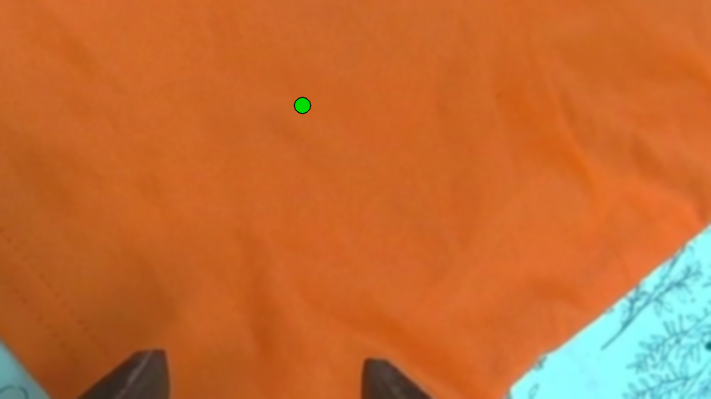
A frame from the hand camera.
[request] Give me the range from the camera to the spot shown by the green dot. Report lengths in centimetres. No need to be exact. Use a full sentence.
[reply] The image puts the spot shown by the green dot at a depth of 21 centimetres.
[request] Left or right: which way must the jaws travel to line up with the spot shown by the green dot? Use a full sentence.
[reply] In the photo, the spot shown by the green dot is found to the right of the gripper.
